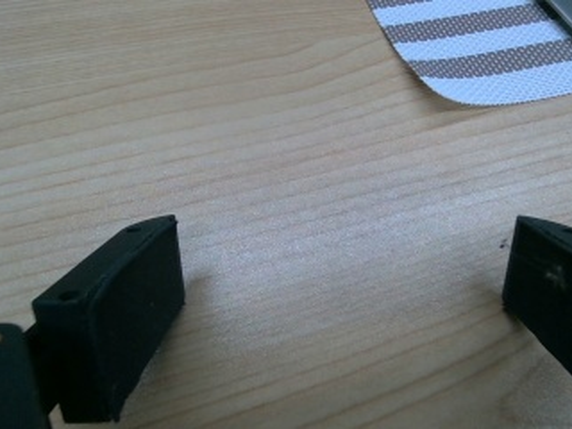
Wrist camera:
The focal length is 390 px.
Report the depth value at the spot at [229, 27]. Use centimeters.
15.2
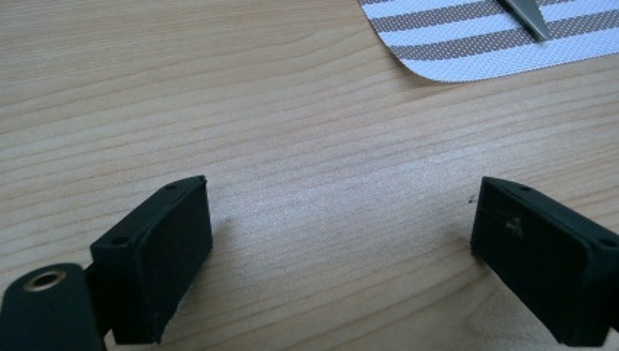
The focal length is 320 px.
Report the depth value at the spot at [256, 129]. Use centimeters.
12.2
